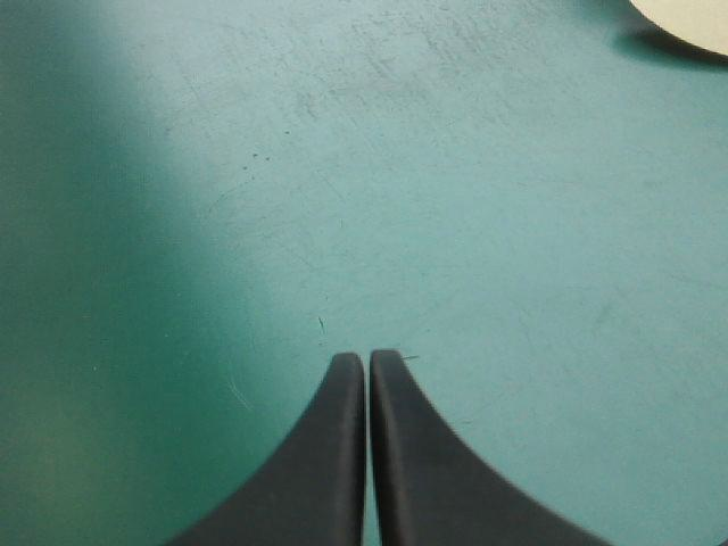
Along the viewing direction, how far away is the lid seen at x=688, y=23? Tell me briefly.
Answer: About 402 millimeters from the camera.
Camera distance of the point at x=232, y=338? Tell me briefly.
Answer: About 303 millimeters.
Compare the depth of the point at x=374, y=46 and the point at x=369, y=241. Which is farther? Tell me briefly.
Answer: The point at x=374, y=46, by depth.
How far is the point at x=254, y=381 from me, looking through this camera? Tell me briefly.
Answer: Estimated at 285 millimeters.
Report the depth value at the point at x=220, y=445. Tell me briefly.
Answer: That's 267 millimeters.
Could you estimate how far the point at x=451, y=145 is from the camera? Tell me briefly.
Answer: 381 millimeters, roughly.
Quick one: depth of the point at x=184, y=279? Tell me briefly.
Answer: The point at x=184, y=279 sits about 333 millimeters away.
